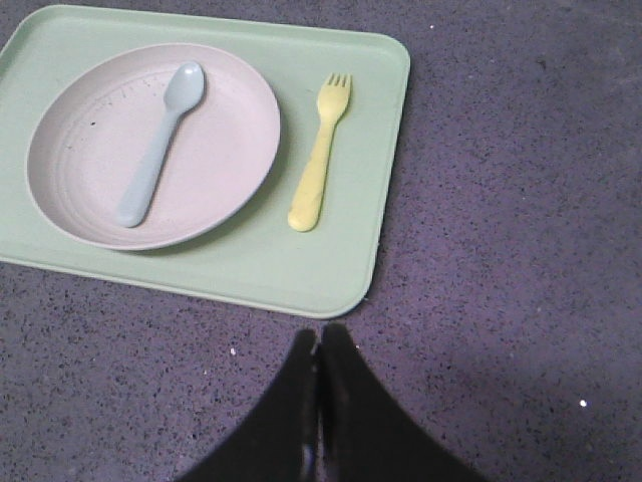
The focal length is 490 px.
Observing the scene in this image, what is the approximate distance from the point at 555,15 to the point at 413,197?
9.42 inches

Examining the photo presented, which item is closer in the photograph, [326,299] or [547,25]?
[326,299]

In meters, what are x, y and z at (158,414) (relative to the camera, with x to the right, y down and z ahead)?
(-0.101, 0.117, 0.316)

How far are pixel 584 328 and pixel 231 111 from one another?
0.312m

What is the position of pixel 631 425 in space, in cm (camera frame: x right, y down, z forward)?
(18.5, 11.6, 29.4)

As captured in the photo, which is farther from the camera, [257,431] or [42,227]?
[42,227]

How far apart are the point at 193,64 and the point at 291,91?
0.291 feet

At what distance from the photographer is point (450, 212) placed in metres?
0.369

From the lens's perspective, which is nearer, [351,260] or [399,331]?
[399,331]

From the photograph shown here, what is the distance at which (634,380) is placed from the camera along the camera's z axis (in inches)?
12.04

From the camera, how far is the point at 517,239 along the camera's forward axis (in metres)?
0.356

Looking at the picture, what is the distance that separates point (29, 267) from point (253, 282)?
0.171 m

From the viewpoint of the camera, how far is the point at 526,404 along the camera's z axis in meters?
0.303

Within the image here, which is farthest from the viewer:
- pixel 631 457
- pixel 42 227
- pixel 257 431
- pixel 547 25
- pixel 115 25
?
pixel 115 25

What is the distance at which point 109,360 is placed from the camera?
33.4 cm

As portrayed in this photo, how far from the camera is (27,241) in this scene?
38.0 cm

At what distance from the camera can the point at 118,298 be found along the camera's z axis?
13.97 inches

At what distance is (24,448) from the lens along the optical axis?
31.1 centimetres

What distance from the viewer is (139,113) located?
42.8cm

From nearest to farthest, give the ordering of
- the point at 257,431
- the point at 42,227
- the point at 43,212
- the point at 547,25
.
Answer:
the point at 257,431 < the point at 43,212 < the point at 42,227 < the point at 547,25

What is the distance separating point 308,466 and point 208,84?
16.21 inches

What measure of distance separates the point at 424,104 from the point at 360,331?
0.205m

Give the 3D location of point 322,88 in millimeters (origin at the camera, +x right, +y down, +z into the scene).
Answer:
(4, -120, 423)
